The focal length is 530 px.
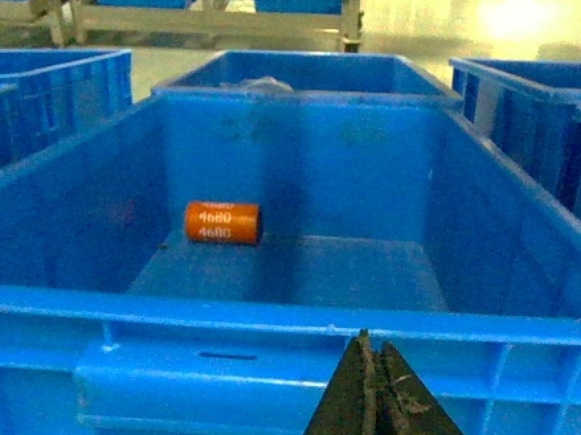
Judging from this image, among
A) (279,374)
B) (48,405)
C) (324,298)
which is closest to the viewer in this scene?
(279,374)

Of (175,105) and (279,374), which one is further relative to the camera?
(175,105)

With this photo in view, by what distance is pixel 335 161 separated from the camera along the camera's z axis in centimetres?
58.4

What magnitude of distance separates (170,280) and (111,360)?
0.344 m

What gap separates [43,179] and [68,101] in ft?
1.610

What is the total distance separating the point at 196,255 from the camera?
0.568 m

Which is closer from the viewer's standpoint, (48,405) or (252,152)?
(48,405)

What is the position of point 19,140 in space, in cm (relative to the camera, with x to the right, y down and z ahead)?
(-32.0, -9.1, 63.4)

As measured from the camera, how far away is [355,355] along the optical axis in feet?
0.300

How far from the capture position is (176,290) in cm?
50.7

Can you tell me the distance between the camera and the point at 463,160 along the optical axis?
46.4 cm

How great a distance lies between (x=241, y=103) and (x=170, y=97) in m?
0.076

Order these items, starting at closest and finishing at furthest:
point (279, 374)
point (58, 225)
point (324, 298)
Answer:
point (279, 374) → point (58, 225) → point (324, 298)

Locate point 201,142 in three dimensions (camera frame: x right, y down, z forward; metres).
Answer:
(-0.096, -0.082, 0.583)

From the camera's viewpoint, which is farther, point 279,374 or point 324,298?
point 324,298

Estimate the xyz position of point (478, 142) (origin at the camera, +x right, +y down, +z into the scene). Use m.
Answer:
(0.154, -0.062, 0.431)

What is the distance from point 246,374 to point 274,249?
1.365 feet

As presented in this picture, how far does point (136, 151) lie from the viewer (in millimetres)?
501

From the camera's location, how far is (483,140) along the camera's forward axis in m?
0.437

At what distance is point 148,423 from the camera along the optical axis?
18.4 centimetres

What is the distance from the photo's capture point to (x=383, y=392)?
0.084 m

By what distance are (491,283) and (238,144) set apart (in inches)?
12.61

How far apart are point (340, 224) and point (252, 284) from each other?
14.2cm
